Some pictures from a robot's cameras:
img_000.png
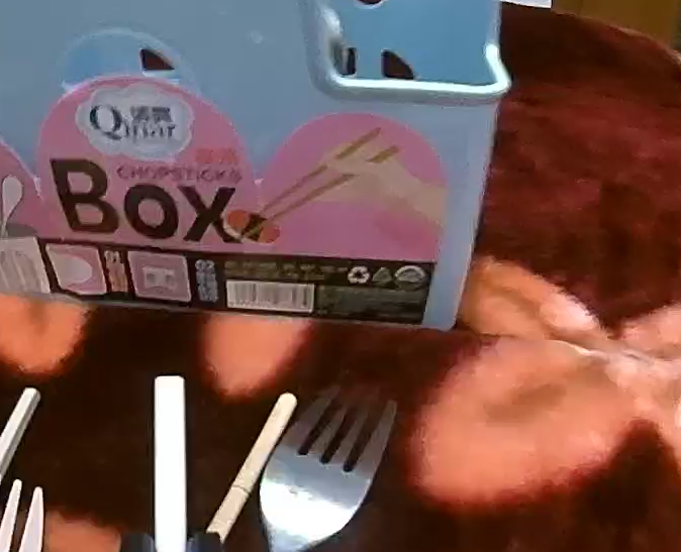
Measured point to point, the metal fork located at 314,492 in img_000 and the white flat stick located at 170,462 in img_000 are 0.034 metres apart.
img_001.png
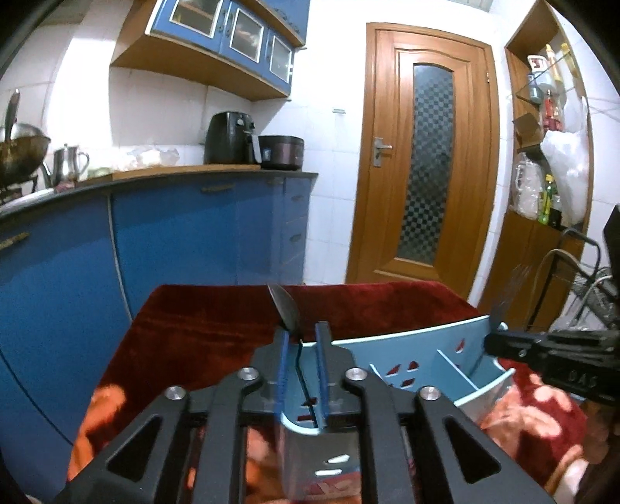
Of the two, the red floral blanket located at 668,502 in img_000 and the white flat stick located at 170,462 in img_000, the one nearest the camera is the white flat stick.
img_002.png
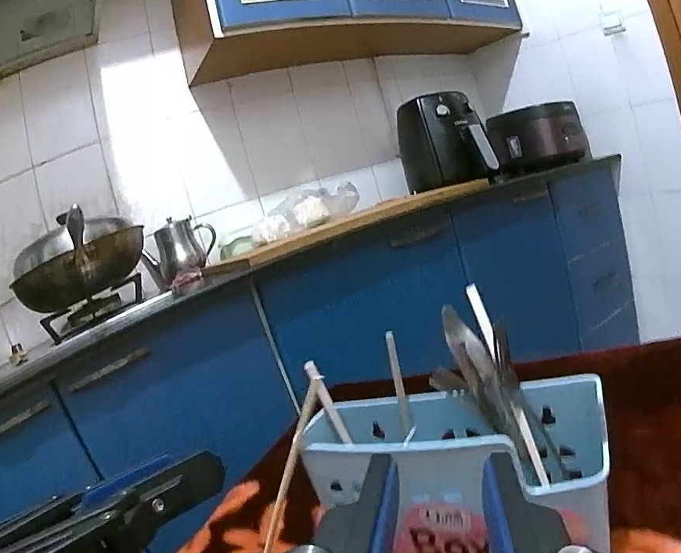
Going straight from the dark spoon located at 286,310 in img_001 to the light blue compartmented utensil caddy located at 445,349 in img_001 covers 0.137 metres.
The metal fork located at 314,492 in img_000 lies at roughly 0.131 metres from the camera.
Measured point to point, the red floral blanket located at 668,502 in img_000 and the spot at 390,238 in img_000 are 0.105 metres apart.
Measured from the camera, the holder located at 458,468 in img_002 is 0.234 metres away.
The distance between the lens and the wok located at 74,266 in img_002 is 0.780 metres.
